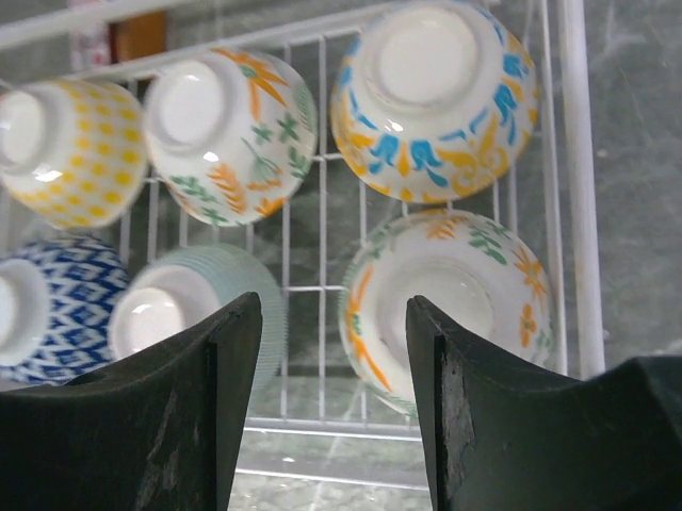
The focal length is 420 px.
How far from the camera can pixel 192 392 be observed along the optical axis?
85 mm

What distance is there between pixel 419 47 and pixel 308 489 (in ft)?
0.965

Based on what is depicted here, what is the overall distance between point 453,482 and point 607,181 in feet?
0.815

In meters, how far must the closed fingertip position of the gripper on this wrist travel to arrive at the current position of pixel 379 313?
0.057

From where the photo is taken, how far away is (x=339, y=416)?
29.9 centimetres

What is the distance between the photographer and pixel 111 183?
300 mm

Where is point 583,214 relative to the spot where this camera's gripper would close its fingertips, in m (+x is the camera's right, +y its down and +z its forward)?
(0.103, -0.033, 0.028)

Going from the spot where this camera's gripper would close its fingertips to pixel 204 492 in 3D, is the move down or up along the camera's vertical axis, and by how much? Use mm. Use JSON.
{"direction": "down", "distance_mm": 36}

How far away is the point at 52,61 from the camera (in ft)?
1.360

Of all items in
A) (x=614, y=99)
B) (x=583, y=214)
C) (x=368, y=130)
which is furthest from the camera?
(x=614, y=99)

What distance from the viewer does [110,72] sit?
32.9 cm

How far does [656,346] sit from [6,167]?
1.419 ft

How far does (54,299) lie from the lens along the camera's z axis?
10.58 inches

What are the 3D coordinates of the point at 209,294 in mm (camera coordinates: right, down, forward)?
(-78, 23, 234)

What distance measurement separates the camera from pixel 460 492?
0.275 feet

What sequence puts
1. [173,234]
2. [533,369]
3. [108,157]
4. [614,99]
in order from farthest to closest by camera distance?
1. [173,234]
2. [108,157]
3. [614,99]
4. [533,369]

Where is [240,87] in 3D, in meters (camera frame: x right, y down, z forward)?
(-0.063, -0.095, 0.240)

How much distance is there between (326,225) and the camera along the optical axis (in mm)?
316

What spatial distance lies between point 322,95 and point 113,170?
165mm

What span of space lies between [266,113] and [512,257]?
0.527 ft

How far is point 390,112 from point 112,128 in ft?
0.682

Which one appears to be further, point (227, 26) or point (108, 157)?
point (227, 26)

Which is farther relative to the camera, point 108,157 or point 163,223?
point 163,223

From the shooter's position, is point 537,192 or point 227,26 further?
point 227,26

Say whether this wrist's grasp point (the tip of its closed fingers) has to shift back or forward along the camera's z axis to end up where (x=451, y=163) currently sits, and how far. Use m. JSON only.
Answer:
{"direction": "forward", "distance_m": 0.068}

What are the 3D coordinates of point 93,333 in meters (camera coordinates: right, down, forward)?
(-0.171, 0.054, 0.277)

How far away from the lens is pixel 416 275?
0.206m
